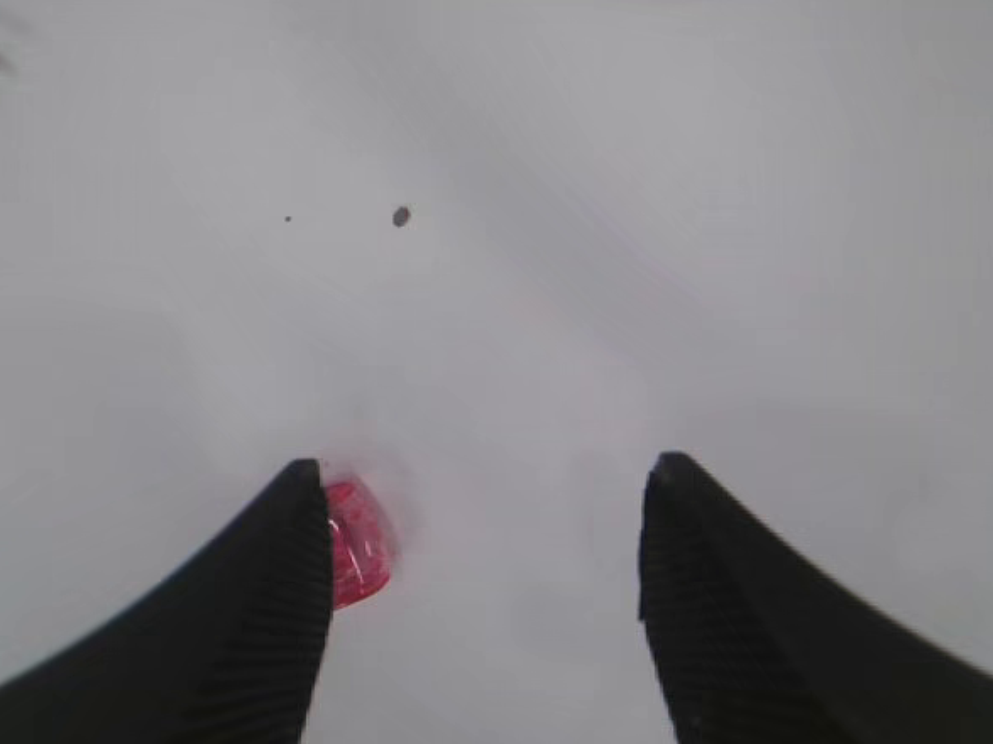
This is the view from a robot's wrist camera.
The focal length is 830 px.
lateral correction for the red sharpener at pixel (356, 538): left
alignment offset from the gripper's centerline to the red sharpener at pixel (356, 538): 4.0 cm left, 11.1 cm down
